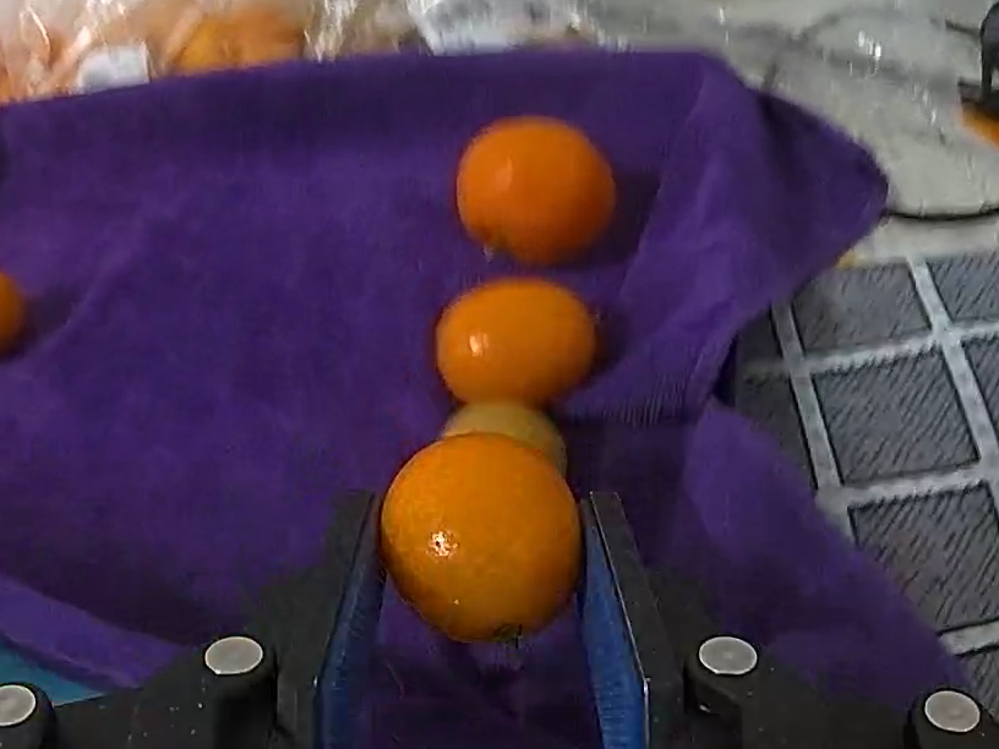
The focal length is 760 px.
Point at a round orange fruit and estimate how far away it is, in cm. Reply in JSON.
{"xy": [481, 524], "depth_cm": 10.2}
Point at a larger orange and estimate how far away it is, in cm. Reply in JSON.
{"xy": [516, 342], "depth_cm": 16.4}
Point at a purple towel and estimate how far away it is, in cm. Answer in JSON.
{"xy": [236, 258], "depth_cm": 23.8}
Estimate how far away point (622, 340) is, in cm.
17.7
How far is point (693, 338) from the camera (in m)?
0.15
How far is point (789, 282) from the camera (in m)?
0.18
